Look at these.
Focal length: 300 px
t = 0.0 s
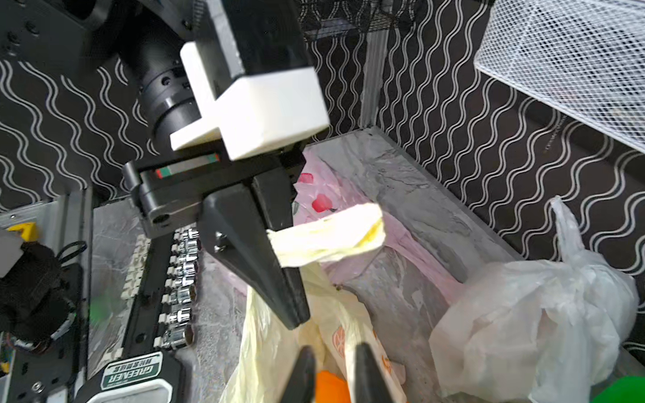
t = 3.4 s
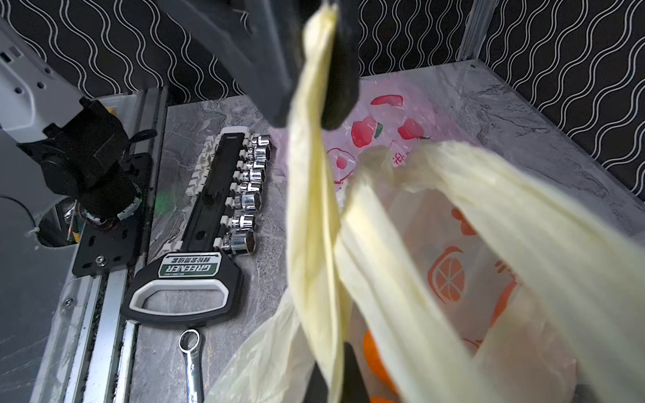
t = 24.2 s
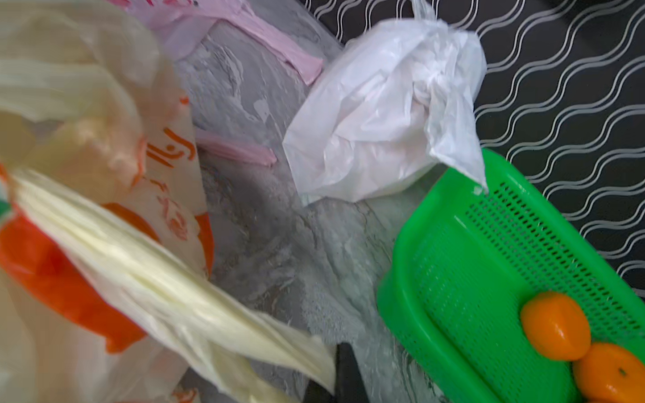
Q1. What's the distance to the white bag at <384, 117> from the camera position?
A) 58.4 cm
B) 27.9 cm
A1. B) 27.9 cm

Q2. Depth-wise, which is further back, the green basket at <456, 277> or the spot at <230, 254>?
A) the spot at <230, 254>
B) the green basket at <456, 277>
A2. B) the green basket at <456, 277>

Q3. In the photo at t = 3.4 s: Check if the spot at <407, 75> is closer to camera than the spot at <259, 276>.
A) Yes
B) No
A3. B) No

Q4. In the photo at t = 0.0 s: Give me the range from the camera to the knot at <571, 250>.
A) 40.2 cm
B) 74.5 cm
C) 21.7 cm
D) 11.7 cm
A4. A) 40.2 cm

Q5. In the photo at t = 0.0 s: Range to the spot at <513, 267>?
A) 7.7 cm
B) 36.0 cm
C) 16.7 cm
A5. B) 36.0 cm

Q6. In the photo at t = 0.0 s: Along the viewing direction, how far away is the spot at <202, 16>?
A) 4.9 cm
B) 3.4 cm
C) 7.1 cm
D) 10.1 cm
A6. D) 10.1 cm

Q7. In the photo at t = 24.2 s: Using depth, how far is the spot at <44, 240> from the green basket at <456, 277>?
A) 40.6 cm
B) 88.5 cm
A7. A) 40.6 cm

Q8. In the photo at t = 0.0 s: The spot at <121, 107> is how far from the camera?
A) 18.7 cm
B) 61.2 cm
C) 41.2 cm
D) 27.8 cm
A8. B) 61.2 cm

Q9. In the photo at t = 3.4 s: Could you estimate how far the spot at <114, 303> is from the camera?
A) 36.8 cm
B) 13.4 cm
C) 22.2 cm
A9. A) 36.8 cm

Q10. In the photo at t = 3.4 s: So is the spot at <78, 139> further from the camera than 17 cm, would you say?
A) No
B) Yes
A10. B) Yes

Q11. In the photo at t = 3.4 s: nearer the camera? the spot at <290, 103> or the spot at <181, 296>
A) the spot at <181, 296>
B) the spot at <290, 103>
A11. B) the spot at <290, 103>

